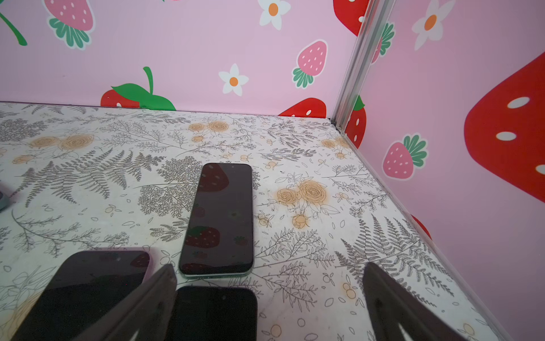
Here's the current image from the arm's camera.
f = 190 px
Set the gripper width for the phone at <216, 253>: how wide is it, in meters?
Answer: Something like 0.071 metres.
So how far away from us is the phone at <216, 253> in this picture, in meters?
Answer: That's 0.189 metres.
